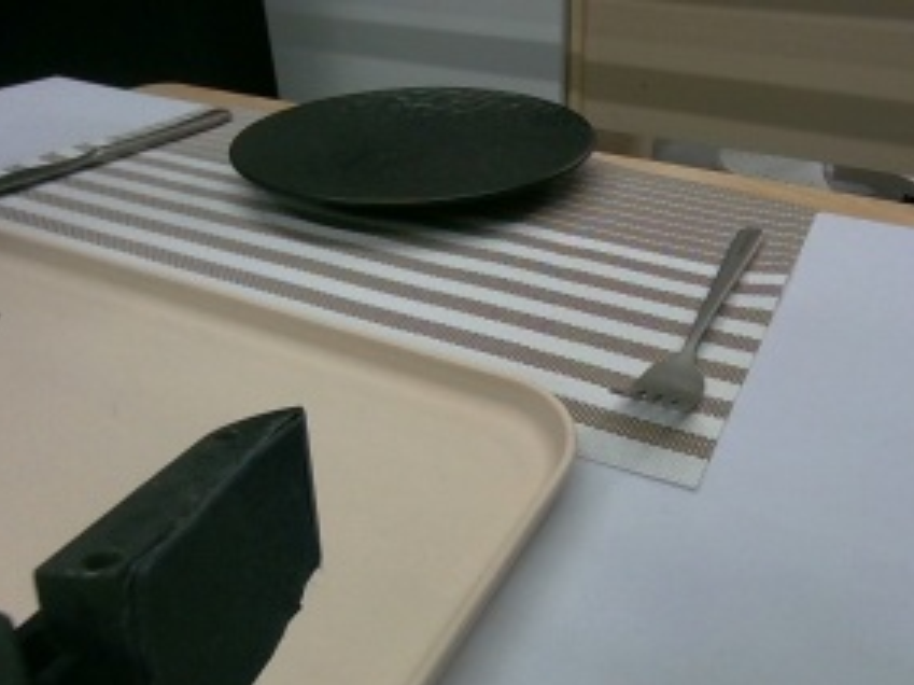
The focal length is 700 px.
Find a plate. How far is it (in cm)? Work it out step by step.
Location: (395, 147)
Edges: (230, 147), (592, 147)
Apparent size = 592 − 230 = 362 px
Actual size ≈ 20.1 cm
Distance = focal length × actual size / apparent size = 700 × 20.1 / 362 = 38.9 cm
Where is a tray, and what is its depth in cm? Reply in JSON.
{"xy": [95, 360], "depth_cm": 25.6}
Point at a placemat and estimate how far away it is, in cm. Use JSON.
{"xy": [547, 282], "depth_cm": 31.6}
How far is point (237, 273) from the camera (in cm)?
31.6
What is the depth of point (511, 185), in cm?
36.2
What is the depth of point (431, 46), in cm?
149.2
